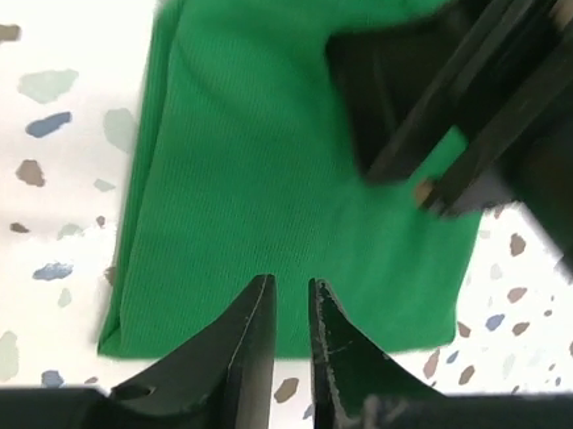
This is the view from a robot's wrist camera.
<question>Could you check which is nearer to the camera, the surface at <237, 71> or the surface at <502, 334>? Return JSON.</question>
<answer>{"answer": "surface at <237, 71>"}</answer>
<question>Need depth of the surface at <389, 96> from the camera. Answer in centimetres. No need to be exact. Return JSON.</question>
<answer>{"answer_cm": 19}</answer>
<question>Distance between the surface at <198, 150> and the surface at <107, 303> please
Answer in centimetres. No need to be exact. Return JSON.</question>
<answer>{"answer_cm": 8}</answer>
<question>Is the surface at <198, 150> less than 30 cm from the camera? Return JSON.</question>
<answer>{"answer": true}</answer>
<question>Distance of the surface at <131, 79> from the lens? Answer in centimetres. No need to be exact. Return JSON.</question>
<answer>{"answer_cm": 21}</answer>
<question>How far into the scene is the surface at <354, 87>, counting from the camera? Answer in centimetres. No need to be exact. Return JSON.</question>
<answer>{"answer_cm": 21}</answer>
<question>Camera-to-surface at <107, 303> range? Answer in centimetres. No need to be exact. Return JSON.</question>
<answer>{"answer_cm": 23}</answer>
